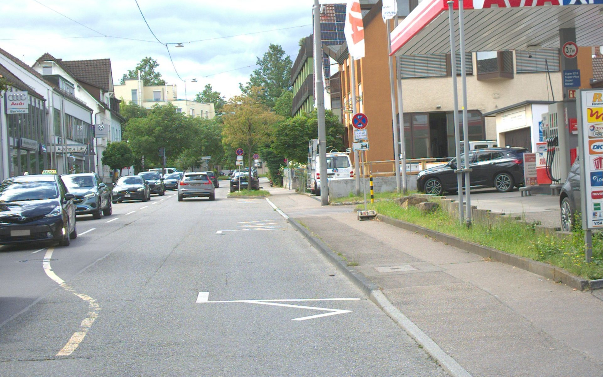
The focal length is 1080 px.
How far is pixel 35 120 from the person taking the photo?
214ft

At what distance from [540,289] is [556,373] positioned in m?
4.13

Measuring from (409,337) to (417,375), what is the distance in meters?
1.73

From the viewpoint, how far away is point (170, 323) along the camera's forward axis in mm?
10980

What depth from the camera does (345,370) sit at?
8.33 m

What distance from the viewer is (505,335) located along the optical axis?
31.2 ft

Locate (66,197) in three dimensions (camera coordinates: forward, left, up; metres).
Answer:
(24.59, 5.32, -0.30)

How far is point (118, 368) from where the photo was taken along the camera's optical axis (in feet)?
28.0

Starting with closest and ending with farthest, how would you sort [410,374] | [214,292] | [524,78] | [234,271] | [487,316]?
[410,374] < [487,316] < [214,292] < [234,271] < [524,78]

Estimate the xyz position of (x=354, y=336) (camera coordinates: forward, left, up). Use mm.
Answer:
(9992, -512, -1402)

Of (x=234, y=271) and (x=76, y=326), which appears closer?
(x=76, y=326)

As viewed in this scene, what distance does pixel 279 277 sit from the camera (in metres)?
15.6

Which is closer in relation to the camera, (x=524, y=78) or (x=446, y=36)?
(x=446, y=36)

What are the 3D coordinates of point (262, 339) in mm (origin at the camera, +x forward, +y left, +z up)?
(9816, 342, -1405)

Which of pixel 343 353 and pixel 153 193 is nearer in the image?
pixel 343 353

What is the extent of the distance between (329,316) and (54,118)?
204 feet

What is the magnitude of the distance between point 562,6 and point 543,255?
387 inches

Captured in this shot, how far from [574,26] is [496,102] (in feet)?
88.1

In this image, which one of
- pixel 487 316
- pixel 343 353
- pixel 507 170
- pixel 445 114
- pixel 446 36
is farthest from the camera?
pixel 445 114

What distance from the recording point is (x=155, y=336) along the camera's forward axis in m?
10.1

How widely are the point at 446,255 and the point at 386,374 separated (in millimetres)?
8649

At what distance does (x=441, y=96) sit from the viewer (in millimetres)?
51021

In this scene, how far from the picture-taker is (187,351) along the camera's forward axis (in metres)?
9.30
